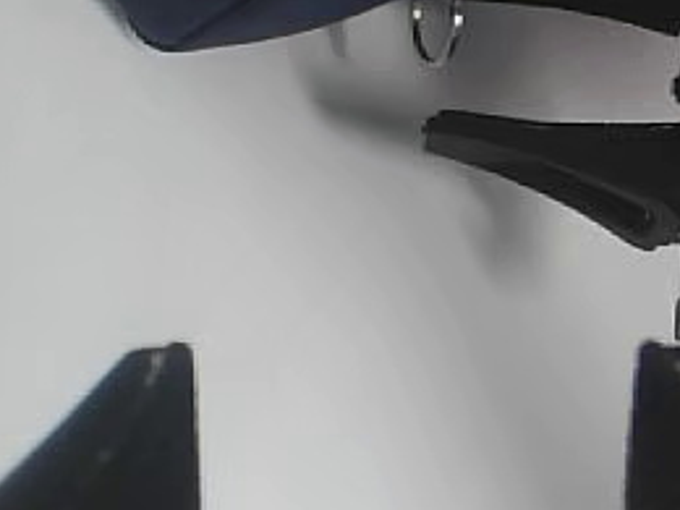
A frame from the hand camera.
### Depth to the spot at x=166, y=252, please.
Depth: 36.6 centimetres.

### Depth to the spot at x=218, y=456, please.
Depth: 37.1 centimetres.

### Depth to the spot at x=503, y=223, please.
Depth: 39.5 centimetres.

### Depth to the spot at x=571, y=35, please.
Depth: 41.0 centimetres.

